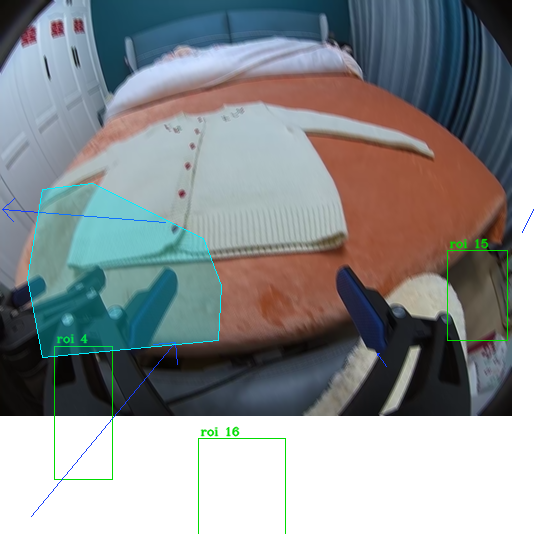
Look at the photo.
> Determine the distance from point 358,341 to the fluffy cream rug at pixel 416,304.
Approximately 9.1 cm
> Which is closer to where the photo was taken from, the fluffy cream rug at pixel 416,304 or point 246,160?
The fluffy cream rug at pixel 416,304
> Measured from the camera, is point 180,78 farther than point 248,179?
Yes
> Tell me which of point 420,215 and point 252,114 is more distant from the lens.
Point 252,114
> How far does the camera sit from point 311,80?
Approximately 92.8 cm
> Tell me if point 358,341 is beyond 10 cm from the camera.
Yes
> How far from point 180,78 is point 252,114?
Approximately 63.2 cm
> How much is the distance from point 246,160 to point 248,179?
Approximately 6.0 cm
